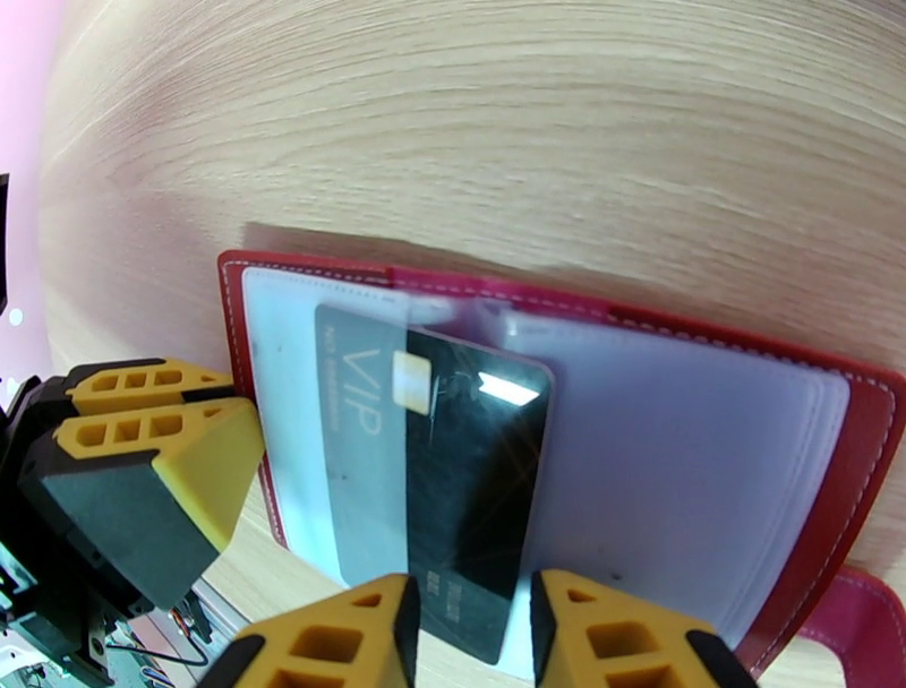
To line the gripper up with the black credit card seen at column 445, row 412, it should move 1 cm left and 3 cm up.
